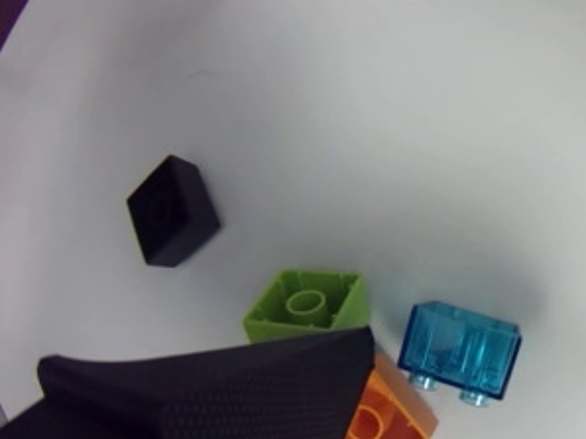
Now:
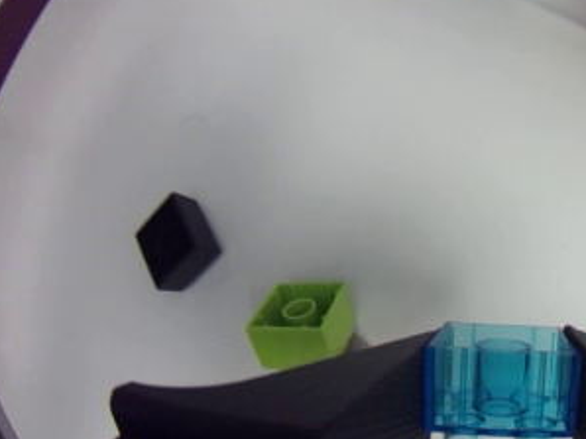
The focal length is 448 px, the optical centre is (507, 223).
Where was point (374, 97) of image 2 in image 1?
[409, 65]
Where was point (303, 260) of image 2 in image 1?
[314, 244]
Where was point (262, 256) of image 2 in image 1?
[267, 237]
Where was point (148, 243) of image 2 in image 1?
[140, 210]
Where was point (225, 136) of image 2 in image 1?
[235, 97]
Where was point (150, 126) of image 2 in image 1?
[155, 82]
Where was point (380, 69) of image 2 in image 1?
[418, 34]
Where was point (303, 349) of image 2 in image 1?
hidden
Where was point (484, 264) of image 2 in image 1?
[523, 266]
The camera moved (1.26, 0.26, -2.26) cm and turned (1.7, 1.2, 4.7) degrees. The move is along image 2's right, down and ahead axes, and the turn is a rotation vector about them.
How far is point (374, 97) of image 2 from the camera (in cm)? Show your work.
In image 1: (409, 65)
Lens distortion: too large to triangulate
Depth: about 18.7 cm
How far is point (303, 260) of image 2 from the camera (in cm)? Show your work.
In image 1: (314, 244)
Lens distortion: too large to triangulate
Depth: about 17.5 cm
